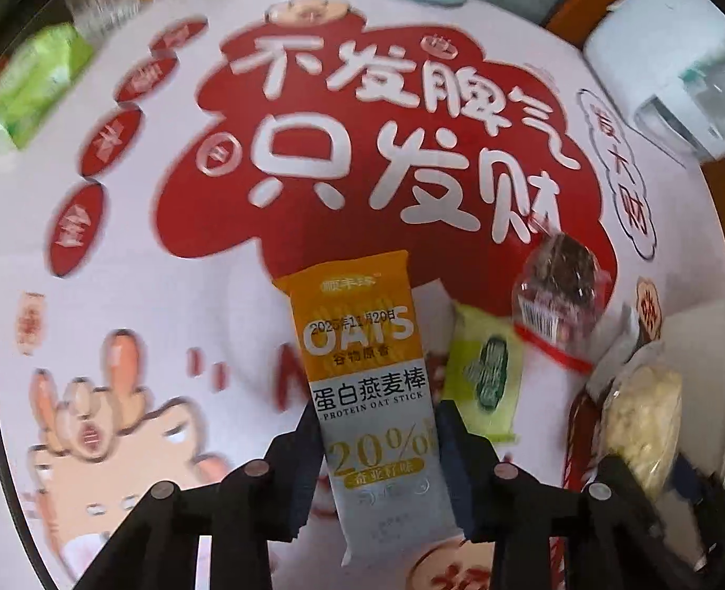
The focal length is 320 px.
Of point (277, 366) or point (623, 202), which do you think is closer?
point (277, 366)

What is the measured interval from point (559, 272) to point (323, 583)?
0.740ft

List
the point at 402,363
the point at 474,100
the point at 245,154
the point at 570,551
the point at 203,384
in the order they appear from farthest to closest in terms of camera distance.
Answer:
1. the point at 474,100
2. the point at 245,154
3. the point at 203,384
4. the point at 402,363
5. the point at 570,551

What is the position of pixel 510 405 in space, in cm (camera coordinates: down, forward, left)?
(5.5, 14.5, -7.5)

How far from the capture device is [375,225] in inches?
6.75

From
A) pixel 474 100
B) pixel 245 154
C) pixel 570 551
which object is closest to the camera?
pixel 570 551

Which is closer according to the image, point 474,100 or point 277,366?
point 277,366

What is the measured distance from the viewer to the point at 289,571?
0.122 m

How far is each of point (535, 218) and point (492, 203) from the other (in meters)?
0.035

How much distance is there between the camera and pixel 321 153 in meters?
0.177

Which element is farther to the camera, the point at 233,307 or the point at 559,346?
the point at 559,346

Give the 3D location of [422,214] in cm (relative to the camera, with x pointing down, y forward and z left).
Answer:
(-4.6, 17.8, -3.4)

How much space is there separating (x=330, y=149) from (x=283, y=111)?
4.5 cm

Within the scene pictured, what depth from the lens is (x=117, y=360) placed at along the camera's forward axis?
0.133 m

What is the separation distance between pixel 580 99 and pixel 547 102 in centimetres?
7.7

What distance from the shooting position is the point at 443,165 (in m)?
0.189

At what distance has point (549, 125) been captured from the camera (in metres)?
0.225

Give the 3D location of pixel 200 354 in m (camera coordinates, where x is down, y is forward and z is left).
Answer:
(0.027, 0.142, 0.079)

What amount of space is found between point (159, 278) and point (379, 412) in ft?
0.428

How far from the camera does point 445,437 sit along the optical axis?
98 millimetres

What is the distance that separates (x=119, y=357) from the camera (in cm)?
13.3

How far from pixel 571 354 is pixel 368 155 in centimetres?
17.7

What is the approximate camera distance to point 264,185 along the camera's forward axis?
16.7cm
